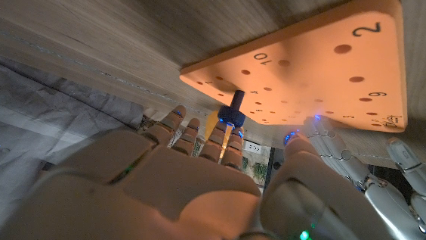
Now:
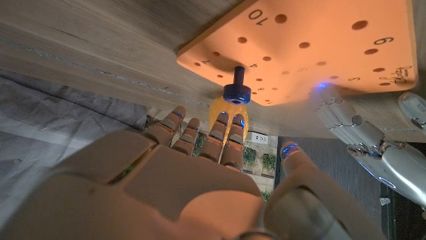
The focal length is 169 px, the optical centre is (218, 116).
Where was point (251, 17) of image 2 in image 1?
[256, 57]
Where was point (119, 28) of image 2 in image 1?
[126, 42]
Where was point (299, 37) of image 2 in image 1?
[300, 79]
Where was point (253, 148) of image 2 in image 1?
[246, 156]
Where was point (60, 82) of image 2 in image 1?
[58, 74]
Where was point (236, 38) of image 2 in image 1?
[239, 70]
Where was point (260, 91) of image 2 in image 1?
[258, 112]
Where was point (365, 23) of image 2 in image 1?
[362, 79]
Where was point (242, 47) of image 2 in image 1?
[244, 77]
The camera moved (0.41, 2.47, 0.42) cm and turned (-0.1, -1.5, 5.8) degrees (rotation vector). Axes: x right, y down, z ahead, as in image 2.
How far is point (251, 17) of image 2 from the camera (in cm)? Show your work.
Same point in image 1: (256, 57)
Lens distortion: small, but non-square pixels can throw off triangulation
Depth by eye ≈ 13.6 cm
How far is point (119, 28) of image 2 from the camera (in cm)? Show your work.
Same point in image 1: (126, 42)
Lens distortion: small, but non-square pixels can throw off triangulation
Depth by eye ≈ 19.3 cm
